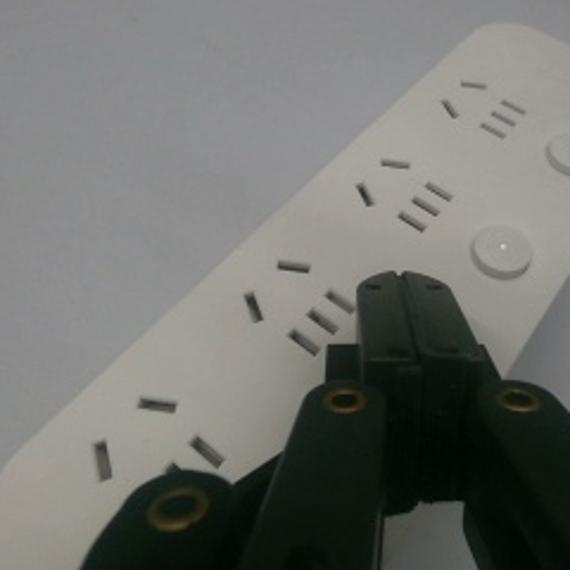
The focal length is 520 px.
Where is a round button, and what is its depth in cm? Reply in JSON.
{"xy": [499, 245], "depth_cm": 12.6}
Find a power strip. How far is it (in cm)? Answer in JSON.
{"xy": [466, 195], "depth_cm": 13.6}
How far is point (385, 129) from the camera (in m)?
0.15
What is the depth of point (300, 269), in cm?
12.3
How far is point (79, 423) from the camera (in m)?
0.10
